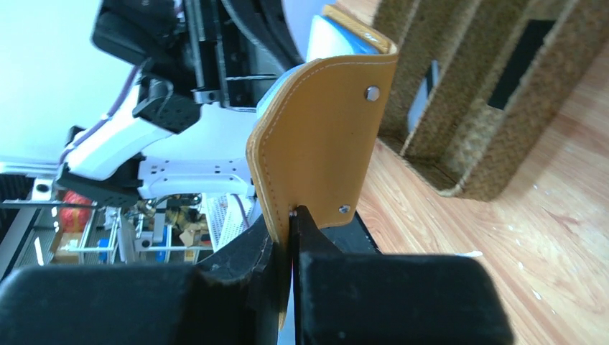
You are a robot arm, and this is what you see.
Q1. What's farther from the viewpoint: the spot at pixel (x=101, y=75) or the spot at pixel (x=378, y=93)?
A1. the spot at pixel (x=101, y=75)

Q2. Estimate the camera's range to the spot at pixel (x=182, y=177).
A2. 51.7cm

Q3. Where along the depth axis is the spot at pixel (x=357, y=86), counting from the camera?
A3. 11.7cm

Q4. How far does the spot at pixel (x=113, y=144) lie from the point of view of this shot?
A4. 39.9cm

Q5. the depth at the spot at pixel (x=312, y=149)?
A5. 11.9cm

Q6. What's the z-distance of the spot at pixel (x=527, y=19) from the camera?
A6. 29.8cm

